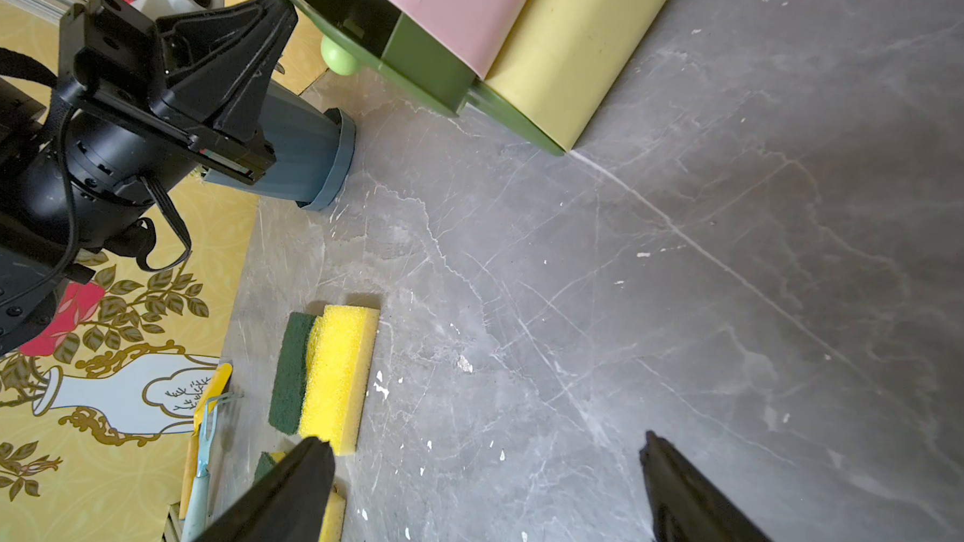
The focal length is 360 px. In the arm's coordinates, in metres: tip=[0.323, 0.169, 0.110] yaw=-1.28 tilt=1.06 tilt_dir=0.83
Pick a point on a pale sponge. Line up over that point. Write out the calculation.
Pale sponge: pixel (341, 342)
Where the gripper would land: (633, 436)
Offset right in the image ≈ -0.246 m
Offset up in the image ≈ 0.061 m
Image right, in the arm's axes = (cos(yaw), sin(yaw)) = (cos(-1.28), sin(-1.28)) = (0.287, -0.958)
Image up, in the arm's axes = (-sin(yaw), cos(yaw)) = (0.958, 0.287)
Move = offset right · image right + offset up · image up = -0.246 · (0.287, -0.958) + 0.061 · (0.958, 0.287) = (-0.012, 0.253) m
New position = tip + move = (0.323, 0.169) + (-0.012, 0.253) = (0.311, 0.422) m
Distance to move = √((-0.012)² + 0.253²) = 0.253 m
Already lined up (within 0.02 m)? 0.253 ≥ 0.02, so no
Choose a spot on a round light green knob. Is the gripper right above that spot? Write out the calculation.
Round light green knob: pixel (333, 56)
Where the gripper would land: (633, 436)
Offset right in the image ≈ -0.090 m
Offset up in the image ≈ 0.183 m
Image right, in the arm's axes = (cos(yaw), sin(yaw)) = (cos(-1.28), sin(-1.28)) = (0.287, -0.958)
Image up, in the arm's axes = (-sin(yaw), cos(yaw)) = (0.958, 0.287)
Move = offset right · image right + offset up · image up = -0.090 · (0.287, -0.958) + 0.183 · (0.958, 0.287) = (0.149, 0.139) m
New position = tip + move = (0.323, 0.169) + (0.149, 0.139) = (0.472, 0.308) m
Distance to move = √(0.149² + 0.139²) = 0.204 m
Lined up (within 0.02 m)? 0.204 ≥ 0.02, so no
